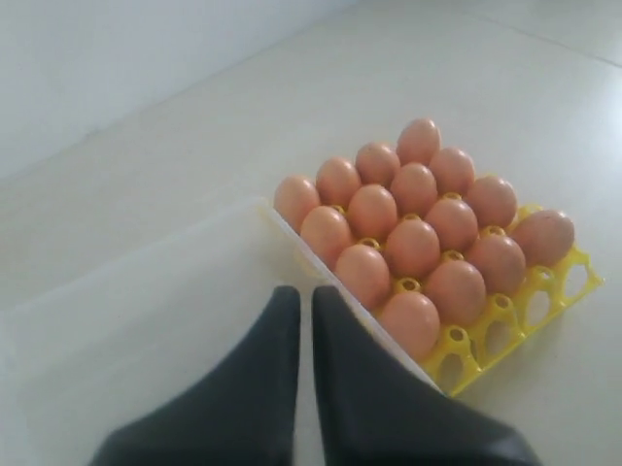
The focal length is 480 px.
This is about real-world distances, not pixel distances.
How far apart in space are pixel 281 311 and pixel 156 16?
54.5 centimetres

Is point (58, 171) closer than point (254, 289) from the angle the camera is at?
No

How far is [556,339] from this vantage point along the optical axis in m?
0.380

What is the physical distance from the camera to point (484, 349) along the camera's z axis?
0.353 metres

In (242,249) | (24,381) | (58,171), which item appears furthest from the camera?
(58,171)

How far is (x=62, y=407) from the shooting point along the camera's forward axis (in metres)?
0.345

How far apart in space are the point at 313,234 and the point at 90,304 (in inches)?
7.75

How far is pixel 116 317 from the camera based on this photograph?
1.285ft

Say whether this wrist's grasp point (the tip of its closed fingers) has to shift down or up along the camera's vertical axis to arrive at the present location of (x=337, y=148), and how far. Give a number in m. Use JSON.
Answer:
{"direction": "up", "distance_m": 0.106}

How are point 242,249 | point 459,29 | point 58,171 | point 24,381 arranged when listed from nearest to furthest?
point 24,381
point 242,249
point 58,171
point 459,29

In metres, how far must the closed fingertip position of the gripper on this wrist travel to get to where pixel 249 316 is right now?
0.280

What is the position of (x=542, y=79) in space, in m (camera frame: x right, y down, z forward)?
(0.319, -0.180, 0.659)

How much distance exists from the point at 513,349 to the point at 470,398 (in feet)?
0.185

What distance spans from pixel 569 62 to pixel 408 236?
0.495m

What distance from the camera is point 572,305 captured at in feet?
1.310

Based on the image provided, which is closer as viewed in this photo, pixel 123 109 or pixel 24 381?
pixel 24 381

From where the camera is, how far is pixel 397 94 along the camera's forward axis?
633 millimetres

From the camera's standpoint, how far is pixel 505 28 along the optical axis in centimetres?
75.8

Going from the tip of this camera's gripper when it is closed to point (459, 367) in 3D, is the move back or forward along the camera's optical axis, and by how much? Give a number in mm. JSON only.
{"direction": "forward", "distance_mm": 226}

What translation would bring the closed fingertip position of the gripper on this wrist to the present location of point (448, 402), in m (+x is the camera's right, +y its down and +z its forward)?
(0.018, -0.005, -0.051)

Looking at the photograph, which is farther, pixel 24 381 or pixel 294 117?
pixel 294 117

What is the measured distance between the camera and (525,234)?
15.11 inches

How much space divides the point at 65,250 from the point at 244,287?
0.173 metres

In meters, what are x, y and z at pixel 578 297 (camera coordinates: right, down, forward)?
(0.223, 0.072, 0.401)

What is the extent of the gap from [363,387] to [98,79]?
54.6cm

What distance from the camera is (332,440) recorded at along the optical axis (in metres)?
0.083

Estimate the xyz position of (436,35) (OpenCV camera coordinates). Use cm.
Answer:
(19.7, -27.2, 74.4)
